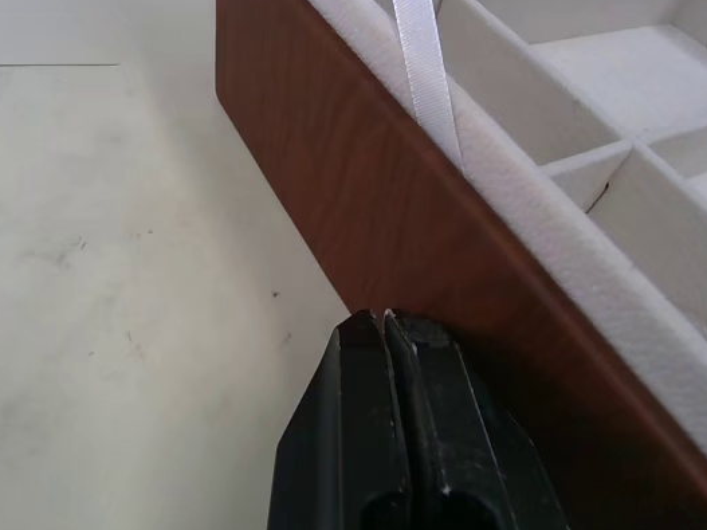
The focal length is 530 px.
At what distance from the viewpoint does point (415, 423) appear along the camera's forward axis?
65mm

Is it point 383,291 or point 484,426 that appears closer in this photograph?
point 484,426

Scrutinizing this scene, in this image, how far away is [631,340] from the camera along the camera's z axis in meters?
0.064

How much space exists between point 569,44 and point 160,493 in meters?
0.230

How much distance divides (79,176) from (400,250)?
9.0 centimetres

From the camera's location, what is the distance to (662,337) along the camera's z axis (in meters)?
0.062

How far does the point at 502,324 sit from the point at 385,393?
0.021m

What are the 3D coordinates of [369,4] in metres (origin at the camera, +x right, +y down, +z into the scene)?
(0.003, -0.043, 0.088)

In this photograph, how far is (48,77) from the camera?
154mm

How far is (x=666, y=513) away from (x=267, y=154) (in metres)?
0.114

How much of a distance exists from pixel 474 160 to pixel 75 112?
12.3 centimetres

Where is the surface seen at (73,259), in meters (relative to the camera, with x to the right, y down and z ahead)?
(-0.064, -0.001, 0.118)

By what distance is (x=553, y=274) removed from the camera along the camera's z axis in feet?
0.229

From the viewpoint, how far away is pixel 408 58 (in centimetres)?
8.0

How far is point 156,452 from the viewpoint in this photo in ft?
0.316

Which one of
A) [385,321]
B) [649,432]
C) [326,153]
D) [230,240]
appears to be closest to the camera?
[649,432]

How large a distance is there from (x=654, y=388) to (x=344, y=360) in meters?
0.038

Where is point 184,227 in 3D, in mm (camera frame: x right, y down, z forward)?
(-42, -9, 129)

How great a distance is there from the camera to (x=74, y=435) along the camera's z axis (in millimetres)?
95

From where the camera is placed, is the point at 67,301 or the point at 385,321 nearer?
the point at 385,321

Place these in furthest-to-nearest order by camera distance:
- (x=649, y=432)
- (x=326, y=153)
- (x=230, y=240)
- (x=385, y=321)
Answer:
(x=230, y=240)
(x=326, y=153)
(x=385, y=321)
(x=649, y=432)

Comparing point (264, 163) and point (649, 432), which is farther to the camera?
point (264, 163)

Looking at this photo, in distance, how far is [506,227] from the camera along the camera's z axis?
2.90 inches
